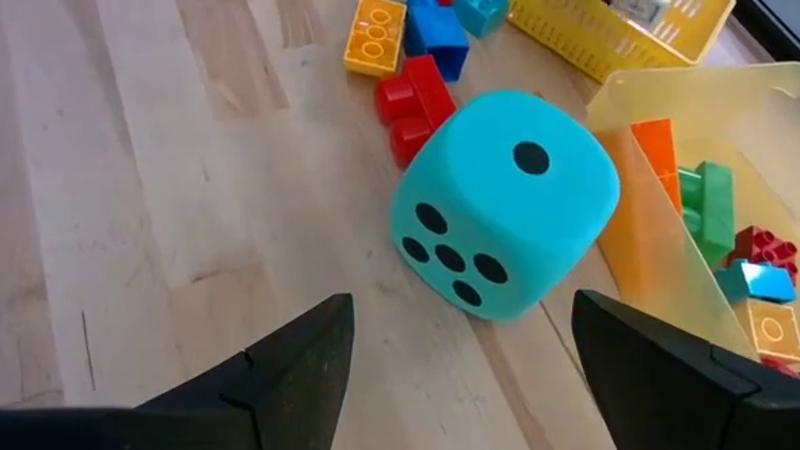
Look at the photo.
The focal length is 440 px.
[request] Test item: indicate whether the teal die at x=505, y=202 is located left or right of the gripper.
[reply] Right
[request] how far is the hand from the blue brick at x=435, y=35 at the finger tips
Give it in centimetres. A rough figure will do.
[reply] About 22 centimetres
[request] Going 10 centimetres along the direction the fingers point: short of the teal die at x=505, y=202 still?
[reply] No
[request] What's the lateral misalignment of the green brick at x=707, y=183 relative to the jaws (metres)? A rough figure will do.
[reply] 0.16 metres right
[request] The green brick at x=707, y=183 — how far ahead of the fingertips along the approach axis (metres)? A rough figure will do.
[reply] About 0.17 metres
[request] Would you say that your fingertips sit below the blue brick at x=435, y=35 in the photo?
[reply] Yes
